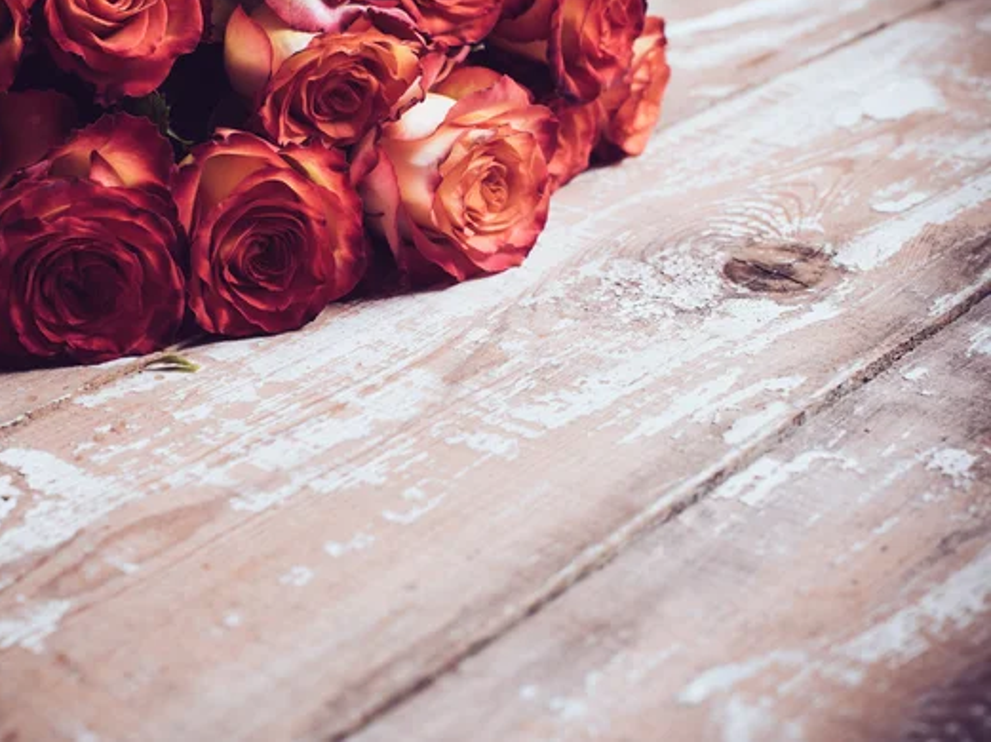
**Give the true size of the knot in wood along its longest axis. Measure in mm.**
27 mm

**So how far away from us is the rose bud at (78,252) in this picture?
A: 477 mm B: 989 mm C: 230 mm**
A

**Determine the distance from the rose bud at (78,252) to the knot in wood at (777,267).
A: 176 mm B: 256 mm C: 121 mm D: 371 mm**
A

